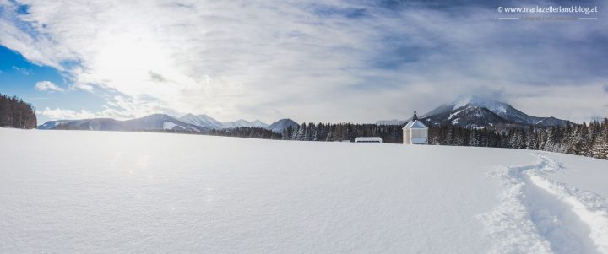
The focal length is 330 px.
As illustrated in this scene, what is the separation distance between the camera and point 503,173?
1590cm

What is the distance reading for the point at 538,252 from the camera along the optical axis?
714cm

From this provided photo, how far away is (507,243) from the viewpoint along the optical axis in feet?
24.6

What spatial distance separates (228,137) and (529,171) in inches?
1829

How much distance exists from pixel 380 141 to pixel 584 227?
215 feet

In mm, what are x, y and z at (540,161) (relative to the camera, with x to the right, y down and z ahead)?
(16905, 2480, 23312)

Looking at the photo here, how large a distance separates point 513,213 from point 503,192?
2564mm

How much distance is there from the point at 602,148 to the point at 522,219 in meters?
88.5

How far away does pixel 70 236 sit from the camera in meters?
6.82

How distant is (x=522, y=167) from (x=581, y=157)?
1854 centimetres

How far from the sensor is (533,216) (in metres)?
9.66

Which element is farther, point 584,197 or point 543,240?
point 584,197

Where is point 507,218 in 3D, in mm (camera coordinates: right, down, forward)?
(5639, 2545, 9000)

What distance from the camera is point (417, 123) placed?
64375mm

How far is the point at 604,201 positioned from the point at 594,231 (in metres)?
3.13

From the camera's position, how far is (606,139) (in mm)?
74375

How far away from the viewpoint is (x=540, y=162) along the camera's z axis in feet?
74.3

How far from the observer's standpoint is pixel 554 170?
60.5 ft

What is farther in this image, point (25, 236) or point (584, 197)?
point (584, 197)

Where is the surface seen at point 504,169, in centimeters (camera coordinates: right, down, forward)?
(1073, 226, 1741)
